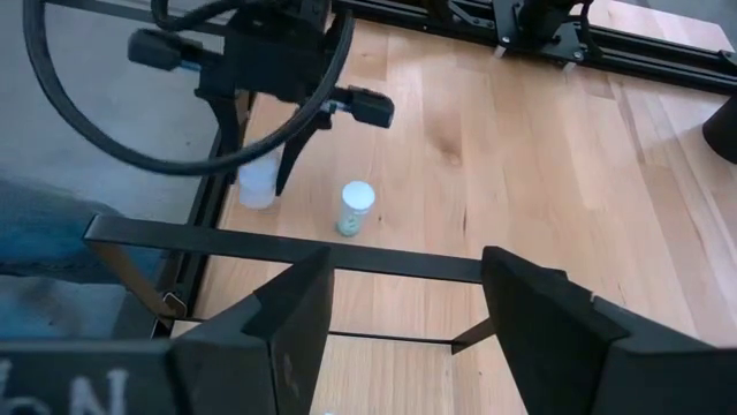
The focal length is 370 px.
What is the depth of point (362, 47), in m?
0.481
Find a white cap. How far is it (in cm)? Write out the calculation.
Position in the image: (359, 196)
Opposite edges: (343, 188), (372, 202)
Span in the image = √((372 − 343)² + (202 − 188)²) = 32 px
Actual span ≈ 2.6 cm
Distance from the camera = focal length × actual span / span in the image = 370 × 2.6 / 32 = 30.1 cm
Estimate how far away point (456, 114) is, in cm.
45.5
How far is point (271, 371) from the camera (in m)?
0.064
